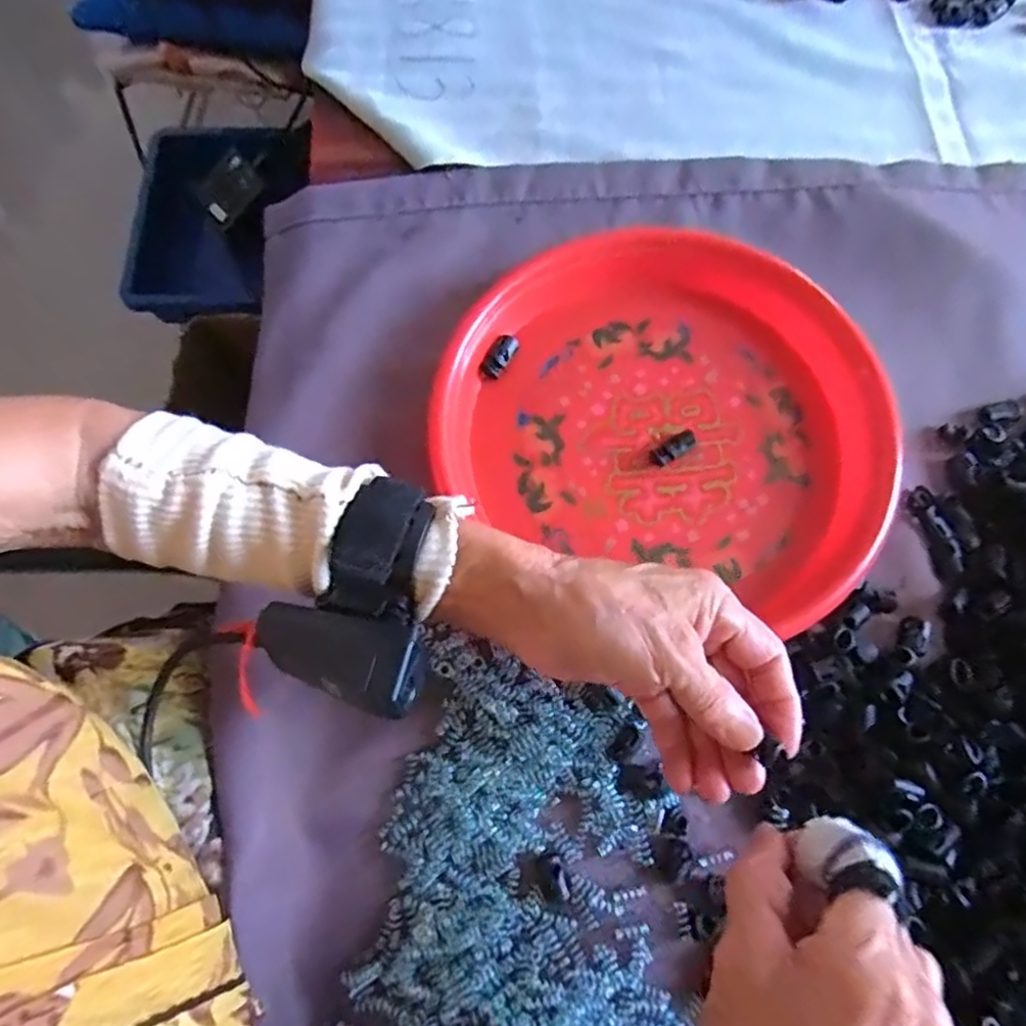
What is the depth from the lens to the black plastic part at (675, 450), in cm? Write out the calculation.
Edge pixels: (649, 460), (695, 436)
True span parallel to the image plane ≈ 3.1 cm
Span in the image = sqrt((695 - 649)^2 + (460 - 436)^2) = 52 px
Focal length ≈ 660 px
Distance = focal length * true span / span in the image = 660 * 3.1 / 52 = 39.3 cm
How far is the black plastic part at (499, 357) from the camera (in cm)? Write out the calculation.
Edge pixels: (512, 335), (485, 378)
True span parallel to the image plane ≈ 3.1 cm
Span in the image = sqrt((512 - 485)^2 + (378 - 335)^2) = 51 px
Distance = focal length * true span / span in the image = 660 * 3.1 / 51 = 40.1 cm
